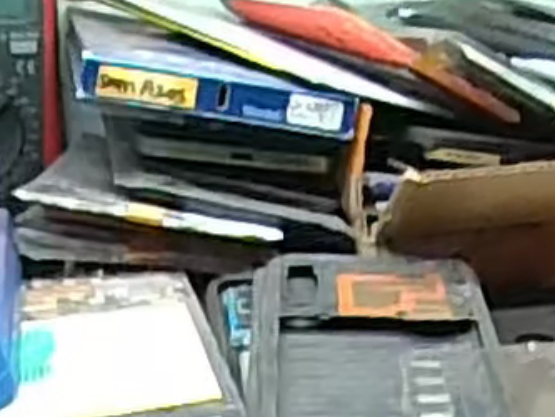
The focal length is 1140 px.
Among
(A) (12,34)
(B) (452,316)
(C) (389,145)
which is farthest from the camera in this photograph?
(A) (12,34)

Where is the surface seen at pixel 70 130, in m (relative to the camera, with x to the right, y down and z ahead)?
(-0.098, -0.037, 0.551)

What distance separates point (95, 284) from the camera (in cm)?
40.4

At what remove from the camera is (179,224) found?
40.1cm

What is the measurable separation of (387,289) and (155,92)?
0.340 ft

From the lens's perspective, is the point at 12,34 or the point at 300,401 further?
the point at 12,34

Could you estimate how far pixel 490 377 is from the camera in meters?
0.335

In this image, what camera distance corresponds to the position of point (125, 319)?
368 mm

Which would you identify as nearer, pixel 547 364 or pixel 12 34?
pixel 547 364

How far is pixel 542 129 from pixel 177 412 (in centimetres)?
21.5

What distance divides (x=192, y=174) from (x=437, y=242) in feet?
0.314

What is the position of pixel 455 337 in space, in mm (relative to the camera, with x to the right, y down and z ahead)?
(57, 41, 360)

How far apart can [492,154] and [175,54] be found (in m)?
0.126

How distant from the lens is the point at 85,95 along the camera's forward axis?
38.8 centimetres

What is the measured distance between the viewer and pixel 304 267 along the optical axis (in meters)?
0.396

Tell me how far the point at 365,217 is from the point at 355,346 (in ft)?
0.254

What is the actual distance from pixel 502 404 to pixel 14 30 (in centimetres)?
30.9

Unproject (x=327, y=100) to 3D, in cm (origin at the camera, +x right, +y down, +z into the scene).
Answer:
(1.8, -3.8, 40.6)

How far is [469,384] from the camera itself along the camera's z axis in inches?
13.14

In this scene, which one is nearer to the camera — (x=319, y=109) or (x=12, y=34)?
(x=319, y=109)

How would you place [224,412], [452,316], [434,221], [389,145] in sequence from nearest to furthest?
[224,412]
[452,316]
[434,221]
[389,145]

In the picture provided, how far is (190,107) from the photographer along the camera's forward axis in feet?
1.301

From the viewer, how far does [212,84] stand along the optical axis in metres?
0.397
